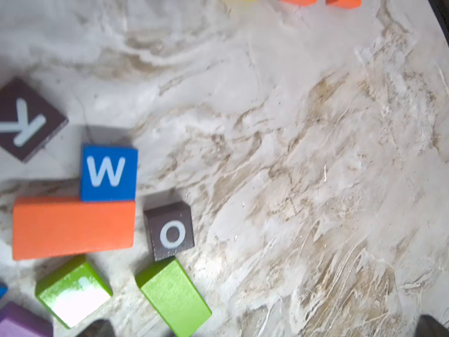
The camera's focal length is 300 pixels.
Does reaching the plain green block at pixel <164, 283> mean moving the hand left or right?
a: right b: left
b
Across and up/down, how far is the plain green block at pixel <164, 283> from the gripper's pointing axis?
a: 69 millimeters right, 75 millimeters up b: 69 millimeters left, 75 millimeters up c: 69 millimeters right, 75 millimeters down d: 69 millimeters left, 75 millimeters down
d
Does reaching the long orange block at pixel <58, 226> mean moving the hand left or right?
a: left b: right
a
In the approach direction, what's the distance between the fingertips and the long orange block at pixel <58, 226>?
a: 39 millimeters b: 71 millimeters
b
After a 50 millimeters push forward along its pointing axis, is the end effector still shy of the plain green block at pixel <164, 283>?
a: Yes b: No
a
